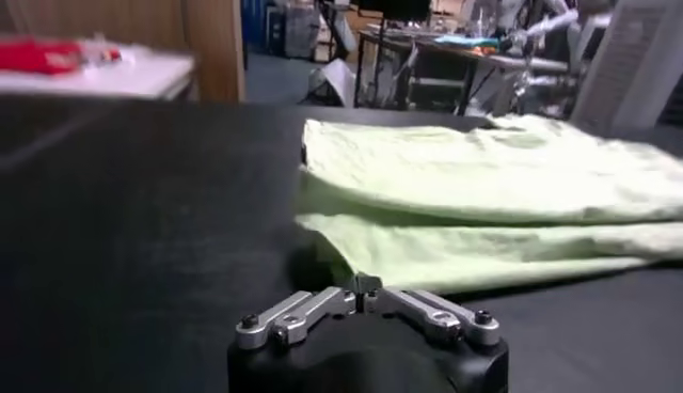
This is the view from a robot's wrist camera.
Camera-to-spot at pixel (80, 288) range?
A: 0.078 m
B: 0.220 m
C: 0.131 m
D: 0.047 m
B
the spot at pixel (121, 330) further from lens than the spot at pixel (416, 253)
A: No
B: Yes
A
Judging by depth only, is the spot at pixel (606, 50) nearer to the viewer than the spot at pixel (35, 352)?
A: No
B: Yes
A
in the picture how much farther away the spot at pixel (70, 240) is than the spot at pixel (648, 368)
A: 0.090 m
B: 0.052 m
B
